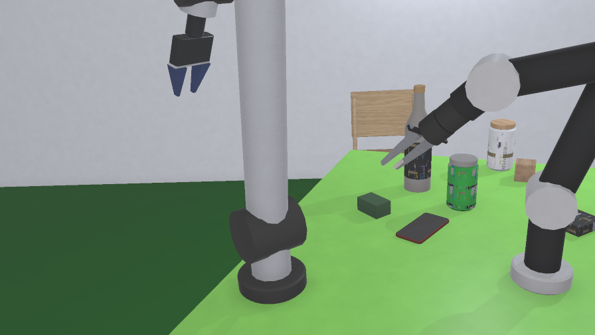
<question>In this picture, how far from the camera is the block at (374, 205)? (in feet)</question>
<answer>4.1</answer>
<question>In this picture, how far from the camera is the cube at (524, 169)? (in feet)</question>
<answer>4.7</answer>
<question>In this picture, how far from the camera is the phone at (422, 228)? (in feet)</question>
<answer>3.9</answer>
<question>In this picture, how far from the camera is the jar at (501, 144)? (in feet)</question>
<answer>4.9</answer>
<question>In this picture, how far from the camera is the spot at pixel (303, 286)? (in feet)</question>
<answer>3.2</answer>
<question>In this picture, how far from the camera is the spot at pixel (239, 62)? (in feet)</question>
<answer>2.7</answer>
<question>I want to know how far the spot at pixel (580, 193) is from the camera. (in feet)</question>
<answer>4.4</answer>
